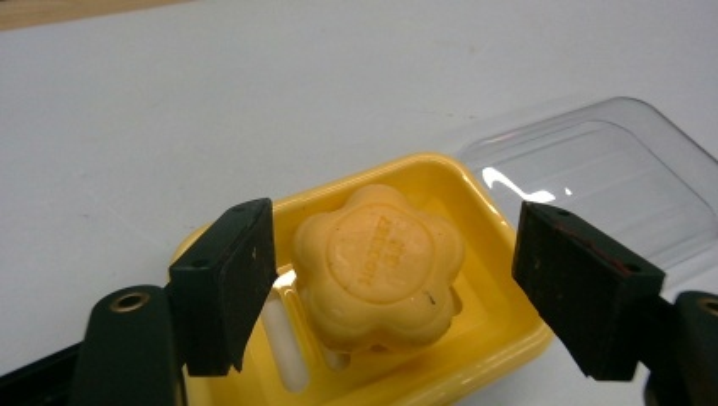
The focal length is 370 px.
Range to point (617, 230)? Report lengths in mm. approx. 283 millimeters
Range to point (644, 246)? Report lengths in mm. approx. 274 millimeters
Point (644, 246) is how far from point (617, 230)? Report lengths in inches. approx. 0.8 inches
